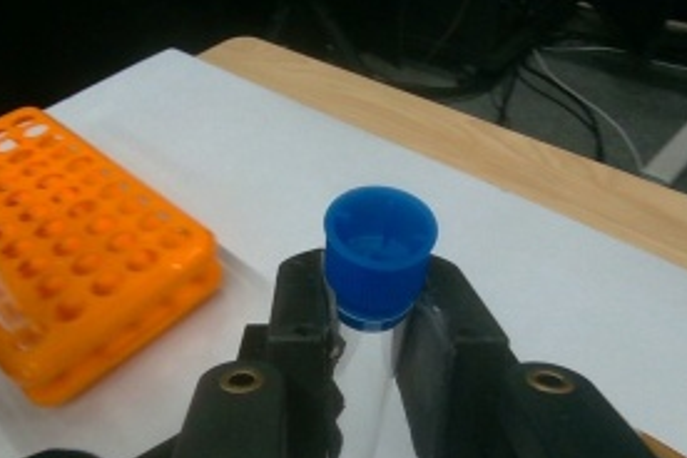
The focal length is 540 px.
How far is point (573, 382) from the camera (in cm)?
7.0
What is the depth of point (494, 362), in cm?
7.6
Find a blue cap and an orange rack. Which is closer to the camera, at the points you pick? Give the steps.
Blue cap: pixel (382, 230), depth ~ 8.3 cm
Orange rack: pixel (103, 262), depth ~ 29.6 cm
Comparison: 8.3 < 29.6
Closer: blue cap
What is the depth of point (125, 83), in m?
0.54
